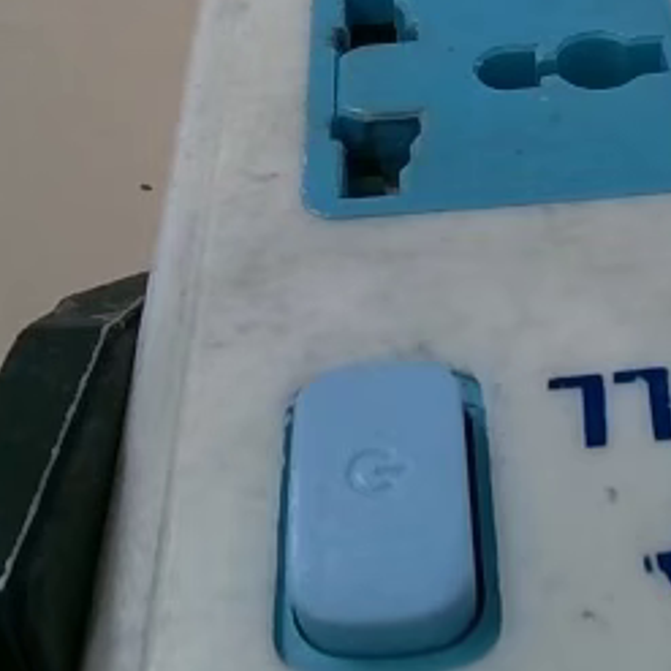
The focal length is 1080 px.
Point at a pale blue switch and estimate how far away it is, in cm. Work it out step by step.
Pixel: (376, 514)
Opposite edges: (381, 362), (381, 656)
Size in the image = 656 − 362 = 294 px
Actual size ≈ 1.7 cm
Depth = focal length × actual size ÷ size in the image = 1080 × 1.7 ÷ 294 = 6.2 cm
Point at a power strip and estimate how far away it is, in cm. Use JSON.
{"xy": [498, 346], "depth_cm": 7.2}
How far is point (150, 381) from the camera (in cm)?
7.2
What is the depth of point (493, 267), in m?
0.076
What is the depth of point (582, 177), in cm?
8.1
